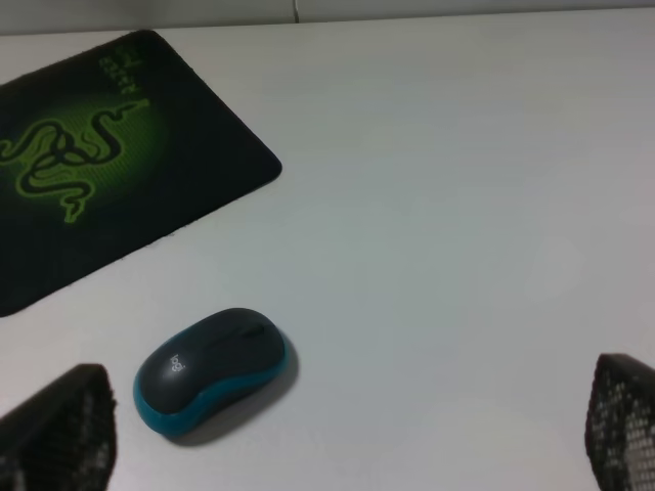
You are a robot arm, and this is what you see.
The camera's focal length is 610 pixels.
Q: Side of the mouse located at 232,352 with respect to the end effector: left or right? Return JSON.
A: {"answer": "left"}
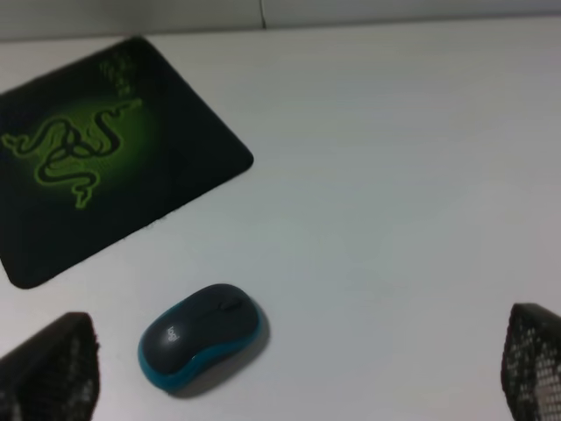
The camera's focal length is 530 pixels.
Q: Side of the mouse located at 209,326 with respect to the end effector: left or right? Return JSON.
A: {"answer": "left"}
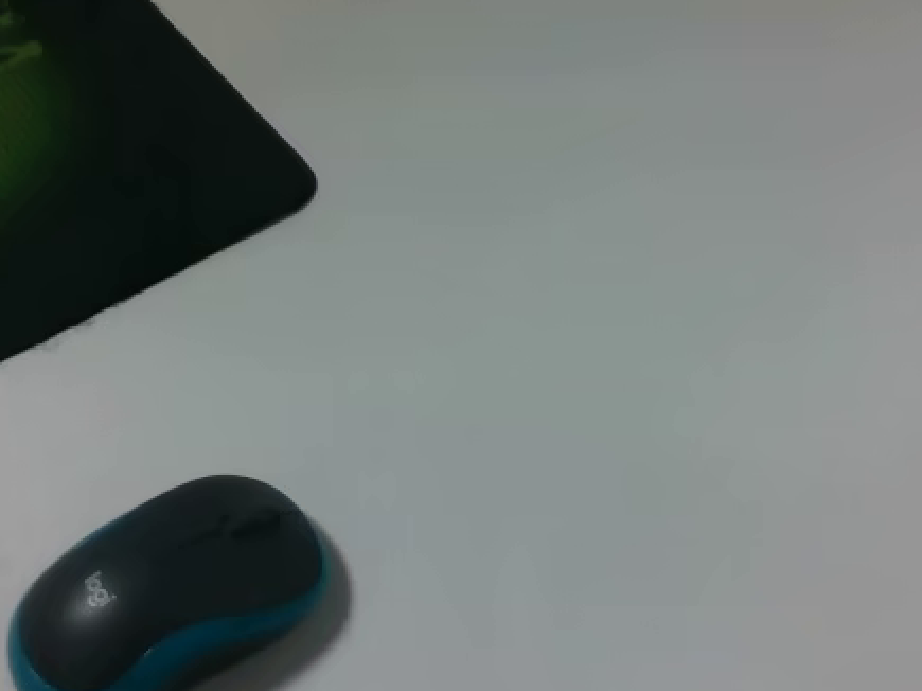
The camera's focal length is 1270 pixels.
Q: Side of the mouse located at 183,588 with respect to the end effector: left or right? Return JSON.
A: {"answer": "left"}
